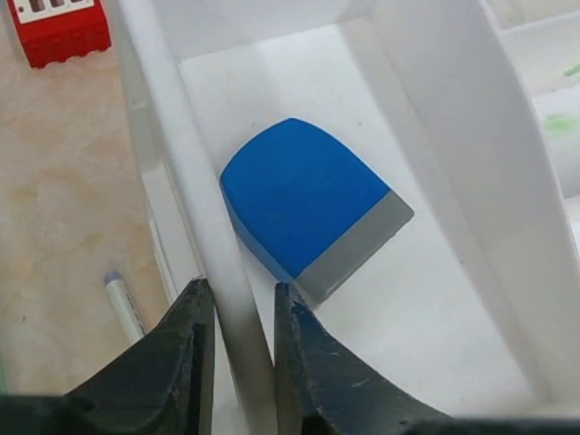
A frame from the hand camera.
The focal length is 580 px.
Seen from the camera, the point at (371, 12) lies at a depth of 21.7 cm.
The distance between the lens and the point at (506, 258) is 19.2 cm.
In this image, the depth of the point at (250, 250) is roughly 18.7 cm.
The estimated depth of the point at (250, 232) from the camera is 17.8 cm.
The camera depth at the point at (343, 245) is 17.6 cm.
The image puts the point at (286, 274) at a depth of 17.5 cm.
